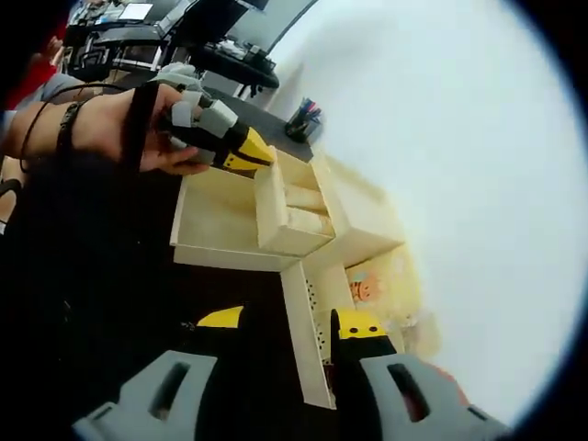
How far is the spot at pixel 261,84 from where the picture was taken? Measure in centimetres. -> 107 cm
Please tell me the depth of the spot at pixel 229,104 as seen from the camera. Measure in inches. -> 20 in
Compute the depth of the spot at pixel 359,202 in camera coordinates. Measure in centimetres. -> 26 cm
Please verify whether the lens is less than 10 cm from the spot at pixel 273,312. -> no
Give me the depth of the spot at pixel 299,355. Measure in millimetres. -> 218 mm
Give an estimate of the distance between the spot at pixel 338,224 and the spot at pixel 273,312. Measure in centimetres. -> 15 cm
